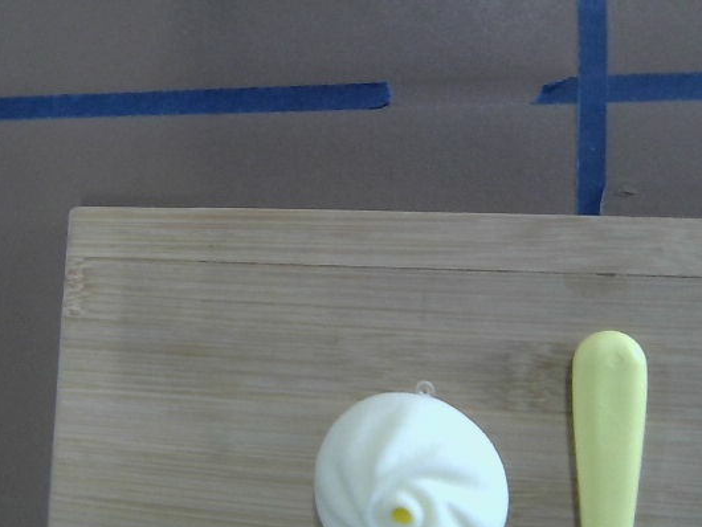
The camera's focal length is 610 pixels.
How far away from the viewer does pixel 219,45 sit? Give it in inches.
Roughly 9.5 inches.
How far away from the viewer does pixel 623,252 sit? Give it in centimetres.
Around 20.0 centimetres.
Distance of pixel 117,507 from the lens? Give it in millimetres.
Approximately 215 millimetres.
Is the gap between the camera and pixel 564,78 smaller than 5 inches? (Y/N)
N.
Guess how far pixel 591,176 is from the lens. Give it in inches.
Roughly 8.6 inches from the viewpoint.
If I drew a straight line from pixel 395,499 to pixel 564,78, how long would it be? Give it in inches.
The distance is about 6.1 inches.
